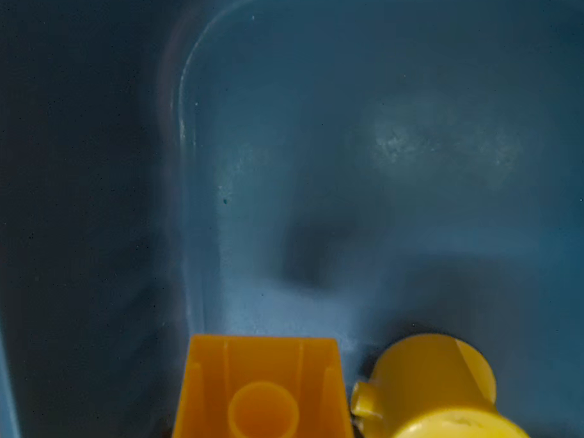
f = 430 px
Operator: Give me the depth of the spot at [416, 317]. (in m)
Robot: 0.138 metres
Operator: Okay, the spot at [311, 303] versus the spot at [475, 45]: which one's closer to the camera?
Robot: The spot at [475, 45]
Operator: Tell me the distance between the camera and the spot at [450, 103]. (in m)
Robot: 0.120 metres
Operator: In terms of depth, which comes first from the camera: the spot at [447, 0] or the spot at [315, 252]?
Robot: The spot at [447, 0]
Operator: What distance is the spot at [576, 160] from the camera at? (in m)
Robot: 0.121 metres
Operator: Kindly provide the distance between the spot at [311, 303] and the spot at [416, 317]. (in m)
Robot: 0.033 metres
